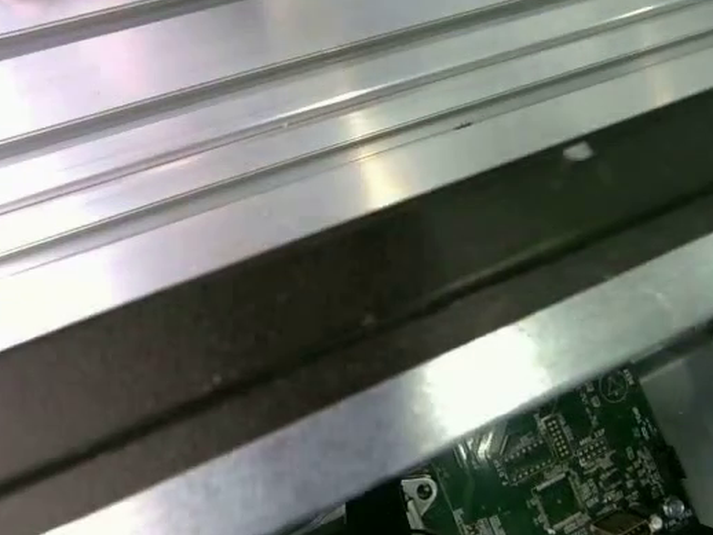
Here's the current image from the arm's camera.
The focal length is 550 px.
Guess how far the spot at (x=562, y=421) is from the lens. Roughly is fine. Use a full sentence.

From the viewpoint of this photo, the spot at (x=562, y=421) is 20 cm away.

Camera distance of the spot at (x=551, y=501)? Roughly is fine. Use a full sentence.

The spot at (x=551, y=501) sits 20 cm from the camera.

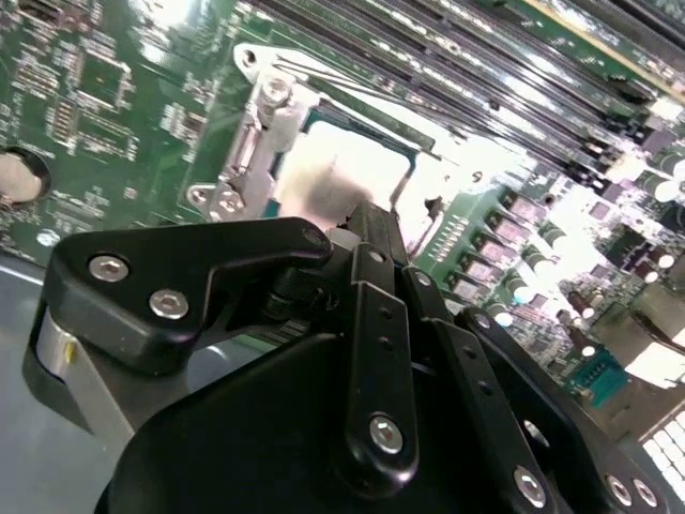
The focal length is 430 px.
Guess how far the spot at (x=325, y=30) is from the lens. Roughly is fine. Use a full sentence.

From the viewpoint of this photo, the spot at (x=325, y=30) is 14 cm away.

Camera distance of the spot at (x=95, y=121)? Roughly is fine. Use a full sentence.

The spot at (x=95, y=121) sits 16 cm from the camera.

